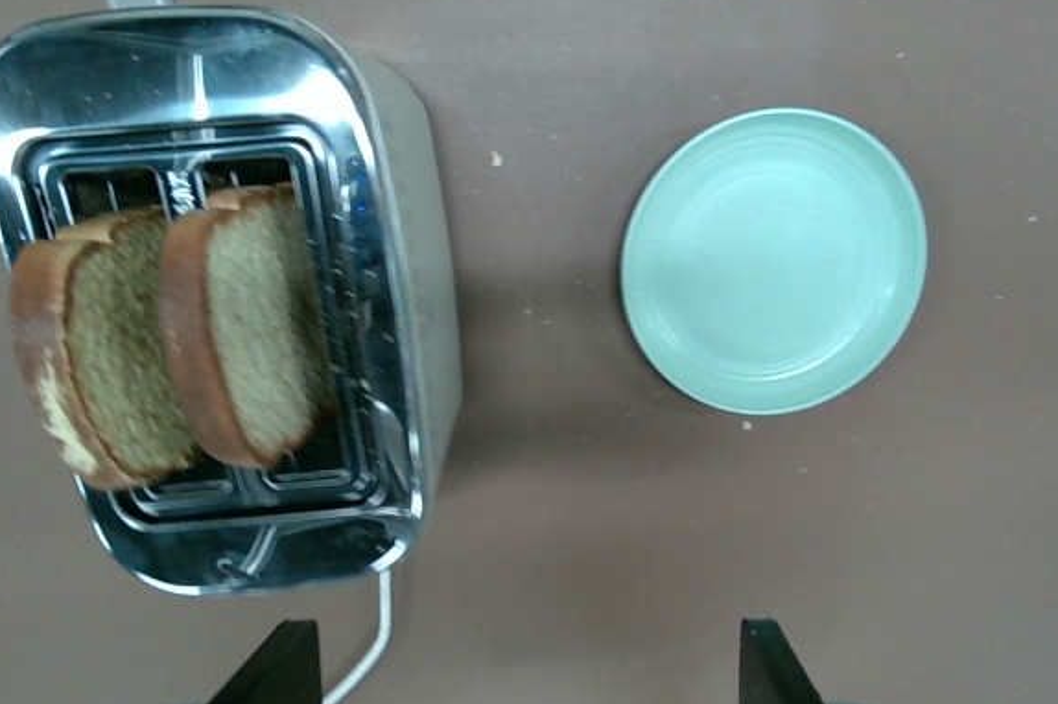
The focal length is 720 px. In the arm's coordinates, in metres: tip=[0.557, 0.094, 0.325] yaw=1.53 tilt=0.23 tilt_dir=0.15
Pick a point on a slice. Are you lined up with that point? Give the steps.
Slice: pixel (89, 356)
Spot straight below the gripper: (539, 302)
Offset right in the picture ≈ -0.160 m
Offset up in the picture ≈ 0.037 m, after correcting for the viewing angle (in raw pixels, the point is below the landing spot)
Picture right, in the arm's axes = (cos(yaw), sin(yaw)) = (cos(1.53), sin(1.53)) = (0.041, 0.999)
Picture up, in the arm's axes = (-sin(yaw), cos(yaw)) = (-0.999, 0.041)
Move = offset right × picture right + offset up × picture up = -0.160 × (0.041, 0.999) + 0.037 × (-0.999, 0.041) = (-0.044, -0.158) m
Target = tip + move = (0.557, 0.094) + (-0.044, -0.158) = (0.513, -0.064) m
Distance to move = √((-0.044)² + (-0.158)²) = 0.164 m
Lined up (within 0.02 m)? 0.164 ≥ 0.02, so no
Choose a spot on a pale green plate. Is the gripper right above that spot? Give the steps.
Pale green plate: pixel (775, 260)
Spot straight below the gripper: (539, 302)
Offset right in the picture ≈ 0.159 m
Offset up in the picture ≈ 0.025 m
Picture right, in the arm's axes = (cos(yaw), sin(yaw)) = (cos(1.53), sin(1.53)) = (0.041, 0.999)
Picture up, in the arm's axes = (-sin(yaw), cos(yaw)) = (-0.999, 0.041)
Move = offset right × picture right + offset up × picture up = 0.159 × (0.041, 0.999) + 0.025 × (-0.999, 0.041) = (-0.018, 0.160) m
Target = tip + move = (0.557, 0.094) + (-0.018, 0.160) = (0.539, 0.254) m
Distance to move = √((-0.018)² + 0.160²) = 0.161 m
Lined up (within 0.02 m)? 0.161 ≥ 0.02, so no
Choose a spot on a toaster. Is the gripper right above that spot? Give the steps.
Toaster: pixel (142, 104)
Spot straight below the gripper: (539, 302)
Offset right in the picture ≈ -0.142 m
Offset up in the picture ≈ 0.122 m
Picture right, in the arm's axes = (cos(yaw), sin(yaw)) = (cos(1.53), sin(1.53)) = (0.041, 0.999)
Picture up, in the arm's axes = (-sin(yaw), cos(yaw)) = (-0.999, 0.041)
Move = offset right × picture right + offset up × picture up = -0.142 × (0.041, 0.999) + 0.122 × (-0.999, 0.041) = (-0.128, -0.137) m
Target = tip + move = (0.557, 0.094) + (-0.128, -0.137) = (0.429, -0.043) m
Distance to move = √((-0.128)² + (-0.137)²) = 0.187 m
Lined up (within 0.02 m)? 0.187 ≥ 0.02, so no
